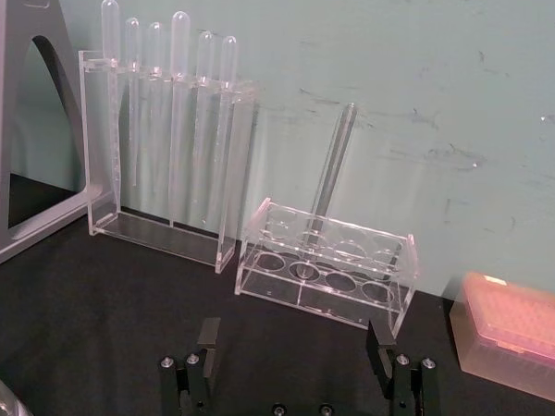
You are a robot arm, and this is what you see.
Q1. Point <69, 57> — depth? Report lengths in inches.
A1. 13.9 inches

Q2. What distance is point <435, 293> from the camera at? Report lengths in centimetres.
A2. 40.8 centimetres

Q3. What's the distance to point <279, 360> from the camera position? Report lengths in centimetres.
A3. 28.9 centimetres

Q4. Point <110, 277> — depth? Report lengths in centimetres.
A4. 34.0 centimetres

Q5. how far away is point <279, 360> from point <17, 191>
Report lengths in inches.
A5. 15.5 inches

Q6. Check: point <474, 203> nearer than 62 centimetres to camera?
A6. Yes

